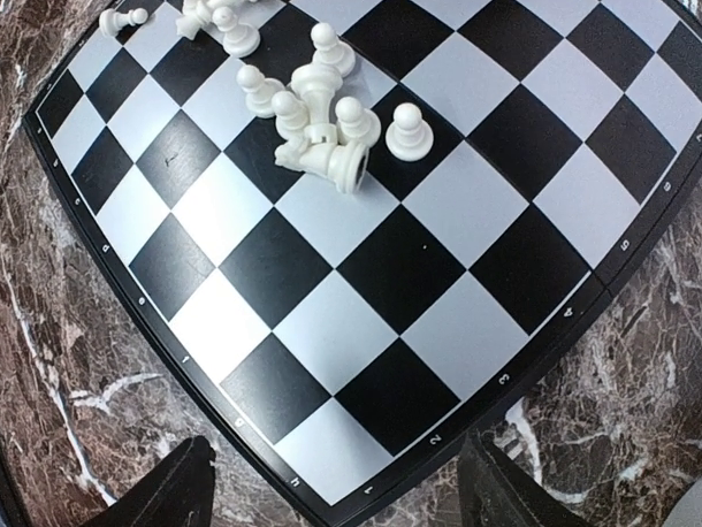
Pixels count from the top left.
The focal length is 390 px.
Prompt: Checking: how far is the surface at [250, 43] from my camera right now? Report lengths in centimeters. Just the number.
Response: 14.3

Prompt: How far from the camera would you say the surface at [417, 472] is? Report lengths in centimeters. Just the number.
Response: 13.3

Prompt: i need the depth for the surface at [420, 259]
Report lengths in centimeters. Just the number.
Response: 13.3

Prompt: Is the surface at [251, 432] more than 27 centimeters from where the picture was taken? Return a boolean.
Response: false

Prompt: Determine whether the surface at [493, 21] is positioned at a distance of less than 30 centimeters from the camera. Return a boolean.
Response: true

